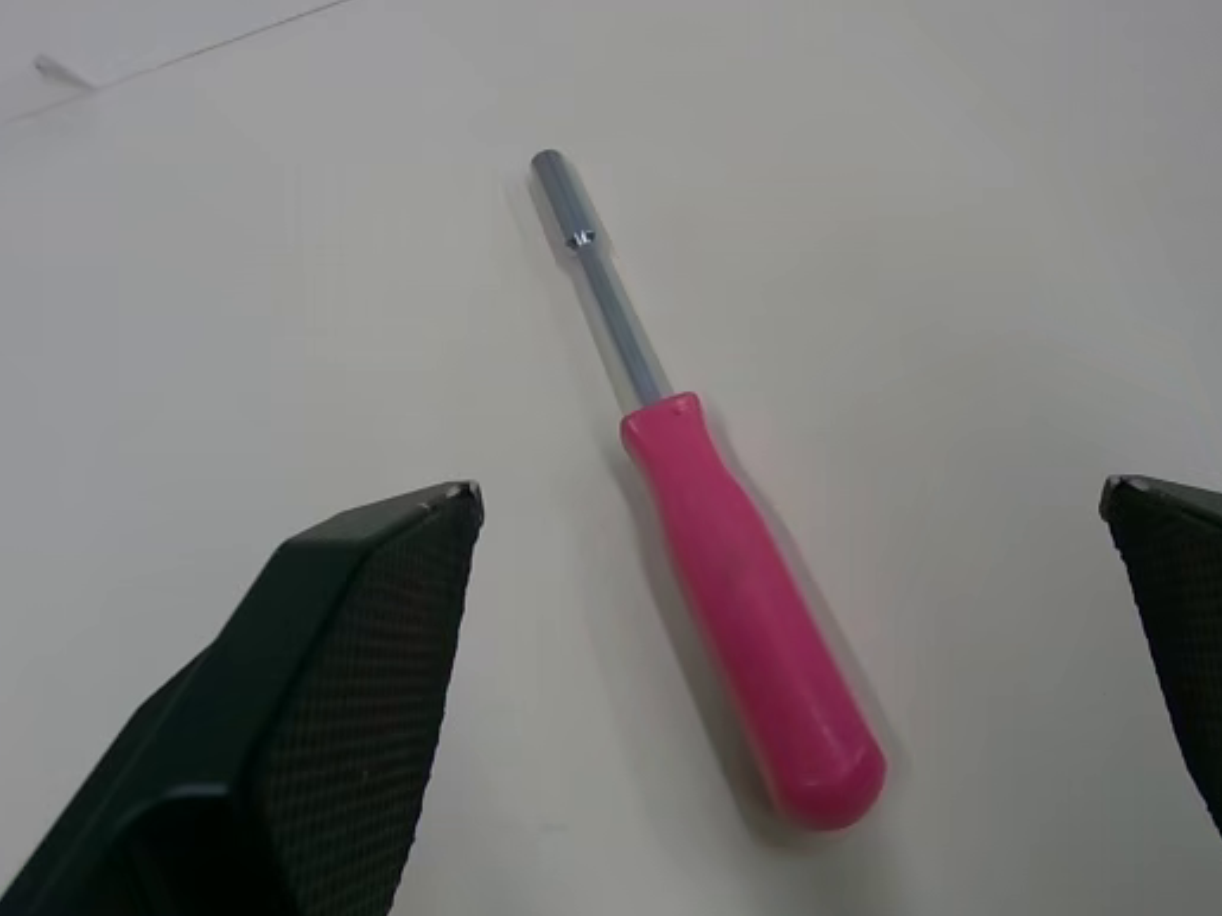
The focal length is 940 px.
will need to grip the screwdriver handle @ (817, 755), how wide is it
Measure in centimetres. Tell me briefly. The true width of the screwdriver handle @ (817, 755) is 1.8 cm.
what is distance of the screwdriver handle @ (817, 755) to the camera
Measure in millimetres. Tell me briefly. From the lens, the screwdriver handle @ (817, 755) is about 148 mm away.
